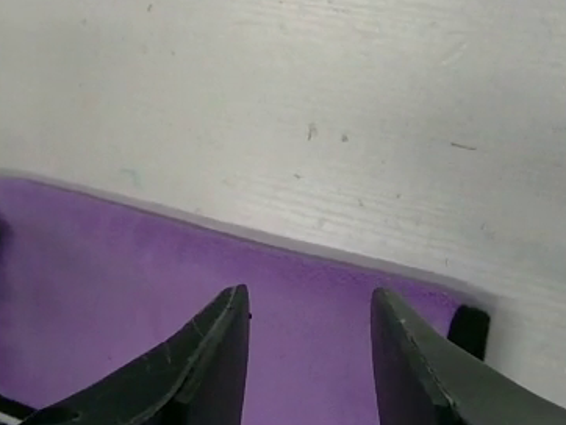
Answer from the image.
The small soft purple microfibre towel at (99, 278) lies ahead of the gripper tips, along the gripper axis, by 10.7 cm.
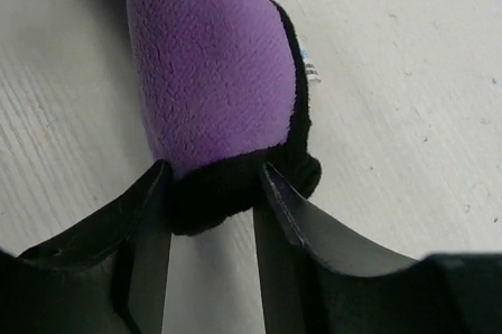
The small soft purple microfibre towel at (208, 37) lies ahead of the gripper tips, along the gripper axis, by 2.3 cm.
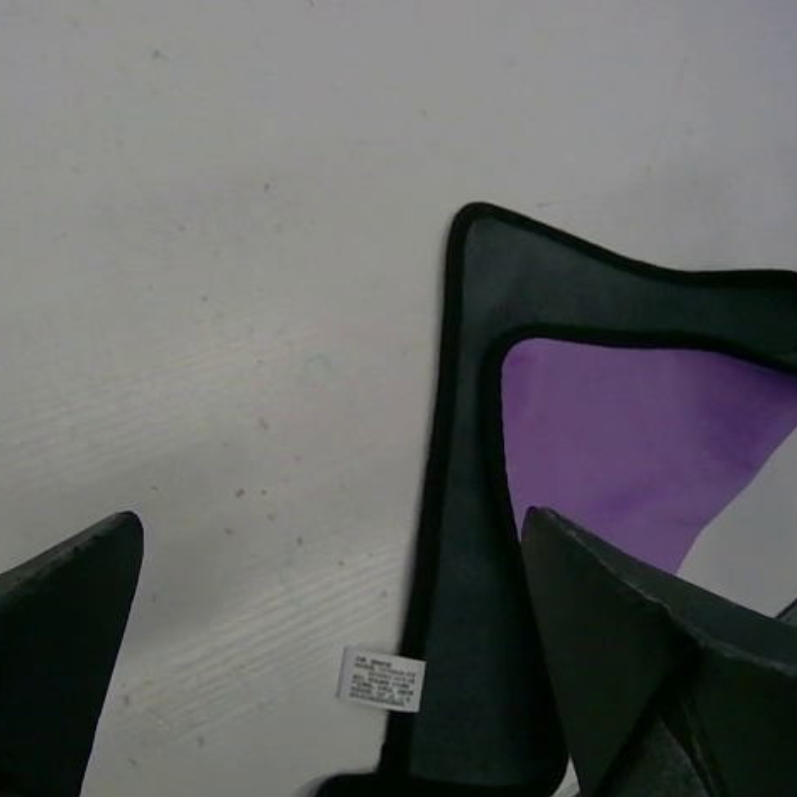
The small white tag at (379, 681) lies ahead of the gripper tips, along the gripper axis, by 1.9 cm.
